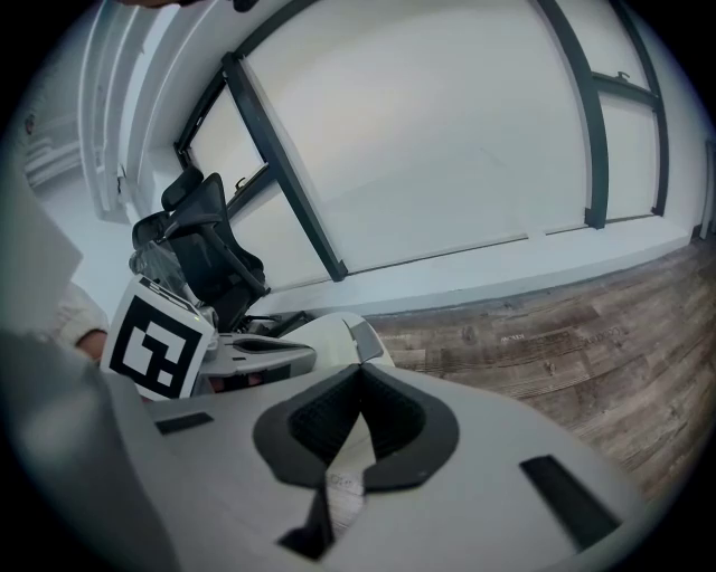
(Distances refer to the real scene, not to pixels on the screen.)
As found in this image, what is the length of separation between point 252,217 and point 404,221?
109.0 centimetres

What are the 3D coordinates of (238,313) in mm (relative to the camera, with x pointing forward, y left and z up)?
(514, 417, -111)

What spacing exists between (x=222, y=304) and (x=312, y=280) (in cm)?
82.6

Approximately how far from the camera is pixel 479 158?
0.560 metres

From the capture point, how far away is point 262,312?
128.8cm

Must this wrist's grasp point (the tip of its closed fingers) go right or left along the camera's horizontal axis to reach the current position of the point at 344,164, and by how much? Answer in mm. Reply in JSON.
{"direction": "left", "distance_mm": 65}

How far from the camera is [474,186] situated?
0.639 m

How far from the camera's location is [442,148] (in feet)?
1.939

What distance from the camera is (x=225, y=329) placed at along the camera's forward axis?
434 millimetres

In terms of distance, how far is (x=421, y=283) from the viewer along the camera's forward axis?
2.524 ft

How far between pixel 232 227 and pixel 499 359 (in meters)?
1.893

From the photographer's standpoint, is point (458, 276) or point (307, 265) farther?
point (307, 265)

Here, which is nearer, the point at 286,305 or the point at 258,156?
the point at 258,156

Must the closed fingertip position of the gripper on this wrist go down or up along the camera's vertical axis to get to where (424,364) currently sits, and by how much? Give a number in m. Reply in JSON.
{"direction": "down", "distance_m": 0.240}

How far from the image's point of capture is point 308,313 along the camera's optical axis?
1009mm

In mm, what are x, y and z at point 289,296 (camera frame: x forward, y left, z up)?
(1302, 556, -120)

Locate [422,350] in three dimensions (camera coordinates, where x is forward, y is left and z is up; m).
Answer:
(0.586, -0.241, -0.258)

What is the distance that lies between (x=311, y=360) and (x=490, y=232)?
0.996 m

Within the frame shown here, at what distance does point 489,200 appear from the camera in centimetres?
65.1

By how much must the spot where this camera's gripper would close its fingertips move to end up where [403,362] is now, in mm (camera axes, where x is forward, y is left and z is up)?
(476, -176, -249)

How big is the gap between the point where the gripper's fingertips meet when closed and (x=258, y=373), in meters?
0.087

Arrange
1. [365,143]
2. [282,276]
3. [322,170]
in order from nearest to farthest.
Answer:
[365,143] < [322,170] < [282,276]

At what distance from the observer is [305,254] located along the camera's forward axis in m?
1.171

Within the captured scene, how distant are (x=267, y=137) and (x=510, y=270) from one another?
1.347 meters

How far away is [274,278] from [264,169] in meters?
0.929

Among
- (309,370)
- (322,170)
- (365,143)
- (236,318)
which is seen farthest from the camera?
(322,170)
